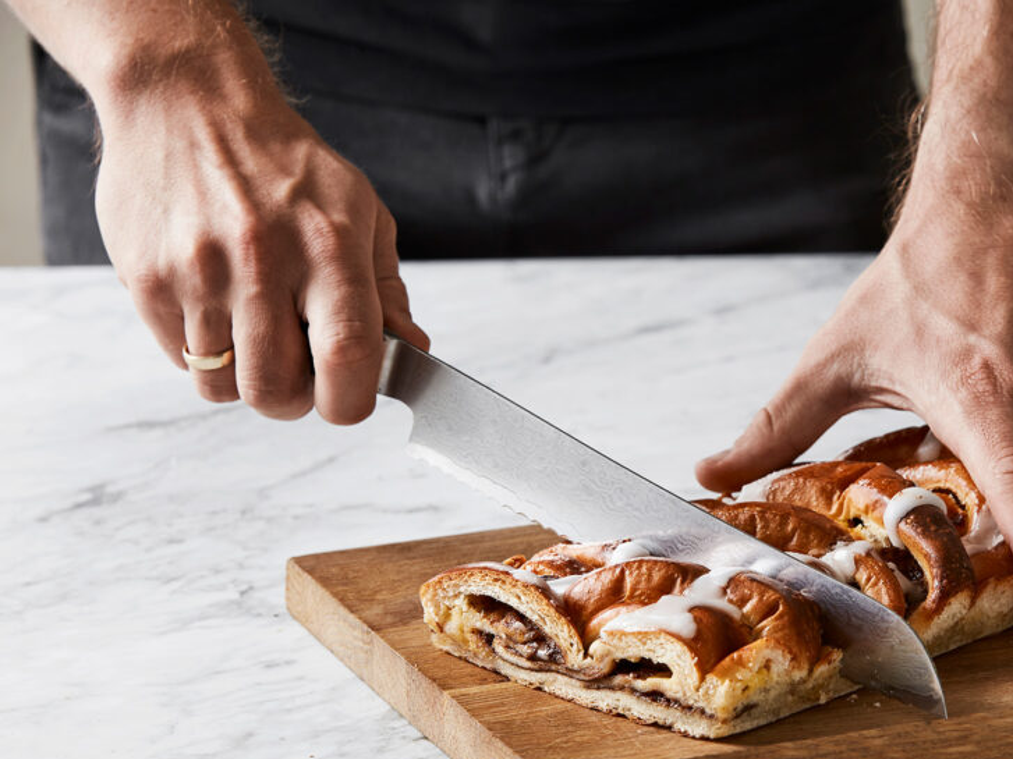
Operator: Please estimate how far the knife at (630, 513) lies from the braided pastry at (758, 617). Reply in plain English.
Robot: A string stretched from the knife at (630, 513) to the braided pastry at (758, 617) would measure 87 millimetres.
Operator: Tell me how far into the scene the knife at (630, 513) sits, measured from the camera. Reply in plain English.
Robot: Seen from the camera, the knife at (630, 513) lies at a depth of 881 millimetres.
Operator: Of the two, the spot at (96, 24) and the braided pastry, which is closest to the camera? Reply in plain English.
Robot: Of the braided pastry and the spot at (96, 24), the one nearer the lens is the braided pastry.
Operator: Let me check the distance from the spot at (259, 145) to the spot at (792, 529). Reply in plain English.
Robot: The segment joining the spot at (259, 145) and the spot at (792, 529) has a length of 248 millimetres.
Operator: Distance from camera to the spot at (259, 145): does it exceed 400 millimetres?
Robot: yes
Operator: Distance of the spot at (792, 529) from the lens? Reply in plain English.
Robot: Seen from the camera, the spot at (792, 529) lies at a depth of 884 millimetres.
Operator: How far off is the spot at (96, 24) from the spot at (420, 653)? Reply in plain English.
Robot: The actual distance between the spot at (420, 653) and the spot at (96, 24) is close to 285 millimetres.
